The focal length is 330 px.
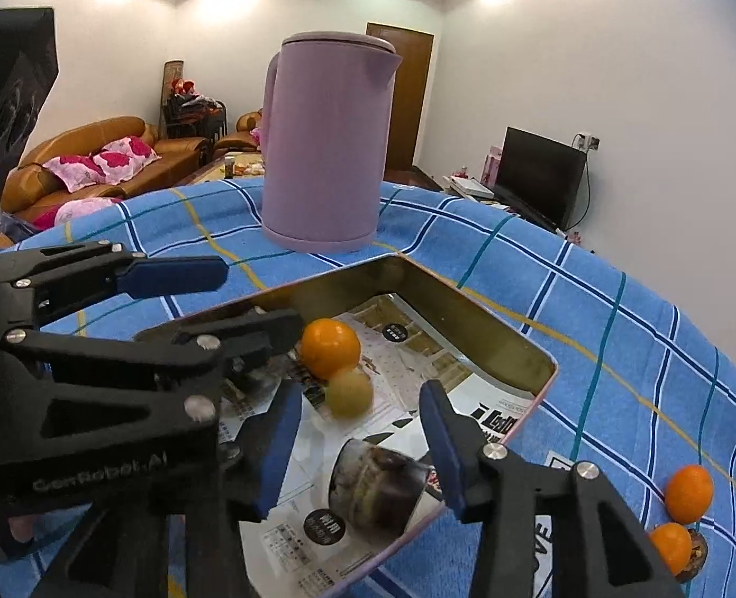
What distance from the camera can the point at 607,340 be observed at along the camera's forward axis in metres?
0.24

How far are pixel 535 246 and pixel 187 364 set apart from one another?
337 millimetres

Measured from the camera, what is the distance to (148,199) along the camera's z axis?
0.32 meters

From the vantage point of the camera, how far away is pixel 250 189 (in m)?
0.40

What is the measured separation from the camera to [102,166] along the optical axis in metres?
1.53

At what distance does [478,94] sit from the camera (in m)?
2.43

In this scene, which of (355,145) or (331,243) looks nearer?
(355,145)

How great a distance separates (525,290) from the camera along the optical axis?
0.926ft

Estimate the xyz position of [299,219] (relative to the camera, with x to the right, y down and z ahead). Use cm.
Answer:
(-6.8, -7.9, 31.5)

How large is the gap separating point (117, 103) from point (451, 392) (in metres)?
4.31

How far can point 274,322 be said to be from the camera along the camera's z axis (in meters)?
0.12

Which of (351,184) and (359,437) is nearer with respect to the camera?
(359,437)

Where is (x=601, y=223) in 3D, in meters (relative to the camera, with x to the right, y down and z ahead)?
(1.165, -0.381, 1.281)

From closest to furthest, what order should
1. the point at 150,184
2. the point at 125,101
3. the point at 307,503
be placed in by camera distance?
the point at 307,503 < the point at 150,184 < the point at 125,101

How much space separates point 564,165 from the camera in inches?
54.00

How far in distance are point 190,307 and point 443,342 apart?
192 mm

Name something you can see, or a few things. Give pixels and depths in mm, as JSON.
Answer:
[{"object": "tan round fruit", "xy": [350, 392], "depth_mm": 165}, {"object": "tray", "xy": [487, 332], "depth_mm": 204}]

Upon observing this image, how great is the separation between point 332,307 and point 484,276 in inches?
6.33
